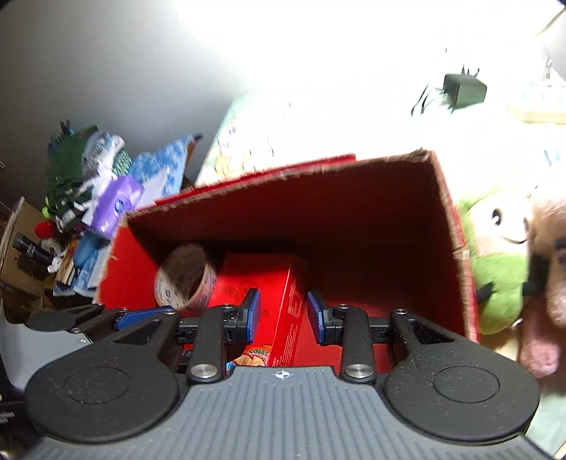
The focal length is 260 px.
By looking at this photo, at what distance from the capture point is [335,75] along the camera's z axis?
463 mm

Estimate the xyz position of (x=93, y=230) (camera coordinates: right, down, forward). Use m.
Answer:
(-0.436, 0.001, 0.490)

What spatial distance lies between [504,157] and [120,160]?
0.85 metres

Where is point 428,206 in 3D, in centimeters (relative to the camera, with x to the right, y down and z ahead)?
(10.4, -1.7, 16.9)

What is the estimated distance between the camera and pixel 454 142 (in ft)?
0.91

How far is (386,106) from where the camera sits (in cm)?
36.0

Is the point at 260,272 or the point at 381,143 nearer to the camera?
the point at 260,272

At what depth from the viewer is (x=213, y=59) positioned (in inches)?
19.40

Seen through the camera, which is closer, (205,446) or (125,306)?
(205,446)

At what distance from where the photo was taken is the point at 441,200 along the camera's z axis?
0.408 ft

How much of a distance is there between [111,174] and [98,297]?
0.45 m

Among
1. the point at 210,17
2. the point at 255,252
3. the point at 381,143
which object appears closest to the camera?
the point at 255,252

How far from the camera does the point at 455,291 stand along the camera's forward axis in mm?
107

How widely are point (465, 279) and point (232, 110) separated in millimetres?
581

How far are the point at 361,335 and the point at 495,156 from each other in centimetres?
31.6

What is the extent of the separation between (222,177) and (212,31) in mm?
339

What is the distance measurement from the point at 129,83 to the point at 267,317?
2.260 feet

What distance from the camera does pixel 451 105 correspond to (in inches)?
12.11

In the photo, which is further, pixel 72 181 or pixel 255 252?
pixel 72 181

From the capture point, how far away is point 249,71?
1.701 feet

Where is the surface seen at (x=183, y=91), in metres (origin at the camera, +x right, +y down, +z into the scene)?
(-0.255, -0.350, 0.569)

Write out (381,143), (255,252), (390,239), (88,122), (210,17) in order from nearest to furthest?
1. (390,239)
2. (255,252)
3. (381,143)
4. (210,17)
5. (88,122)

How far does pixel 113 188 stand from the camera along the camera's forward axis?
510 mm
